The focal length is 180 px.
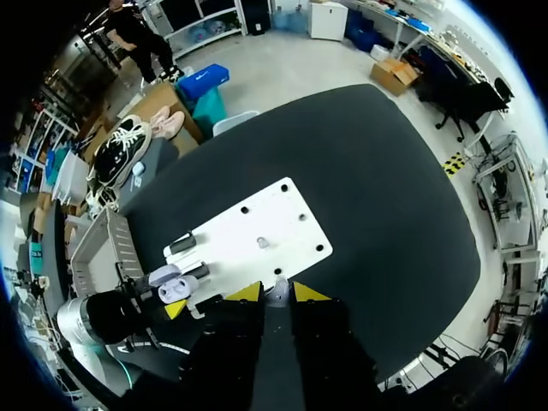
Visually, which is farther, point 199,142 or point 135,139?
point 199,142

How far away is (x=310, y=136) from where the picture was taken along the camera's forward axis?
0.35 m

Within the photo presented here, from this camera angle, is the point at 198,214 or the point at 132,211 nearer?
the point at 198,214

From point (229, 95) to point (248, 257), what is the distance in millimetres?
1614

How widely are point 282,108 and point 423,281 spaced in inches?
19.79

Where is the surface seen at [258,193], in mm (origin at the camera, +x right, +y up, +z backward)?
(-36, 38, -324)

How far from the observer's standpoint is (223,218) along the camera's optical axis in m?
0.32

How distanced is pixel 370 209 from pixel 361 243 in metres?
0.07

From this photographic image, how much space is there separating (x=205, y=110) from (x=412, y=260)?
1.23m

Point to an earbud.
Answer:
[278,290]

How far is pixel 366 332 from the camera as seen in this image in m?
0.27

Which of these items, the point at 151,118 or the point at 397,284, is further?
the point at 151,118

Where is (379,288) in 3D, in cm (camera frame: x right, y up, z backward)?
(19.2, -13.8, -28.2)

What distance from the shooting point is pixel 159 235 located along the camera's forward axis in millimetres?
335

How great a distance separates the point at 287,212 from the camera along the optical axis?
0.31 meters

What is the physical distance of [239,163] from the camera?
1.144 feet

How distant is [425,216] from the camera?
0.974ft

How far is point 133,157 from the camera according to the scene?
1.611 ft
